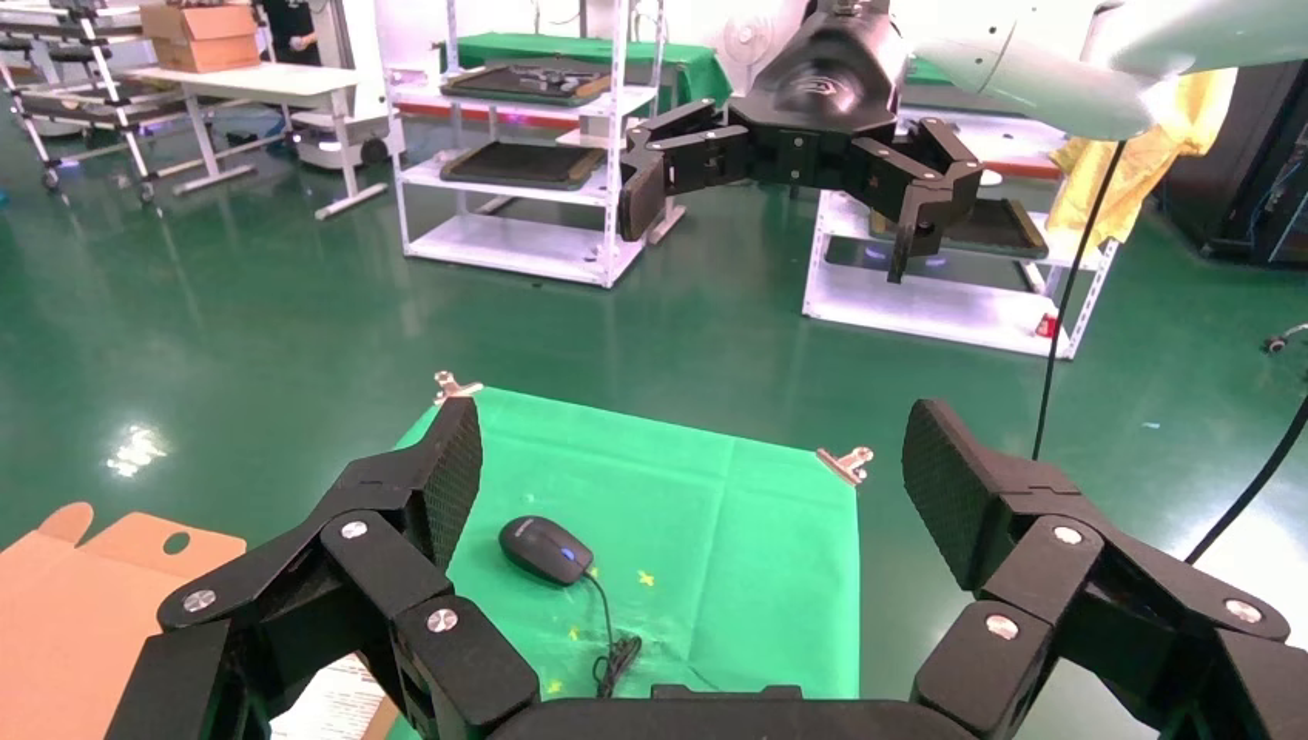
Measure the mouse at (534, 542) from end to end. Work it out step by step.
Physical span ~ 9.9 cm
Endpoints: (507, 524), (582, 575)
Span in pixels = sqrt((582 - 507)**2 + (575 - 524)**2) = 91 px
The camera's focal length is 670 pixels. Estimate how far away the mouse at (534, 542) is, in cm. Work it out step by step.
Depth = focal length * physical span / span in pixels = 670 * 9.9 / 91 = 72.9 cm
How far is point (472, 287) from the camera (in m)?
2.604
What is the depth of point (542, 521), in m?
0.721
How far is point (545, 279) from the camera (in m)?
2.680
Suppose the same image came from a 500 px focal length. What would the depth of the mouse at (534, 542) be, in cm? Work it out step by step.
Depth = focal length * physical span / span in pixels = 500 * 9.9 / 91 = 54.4 cm
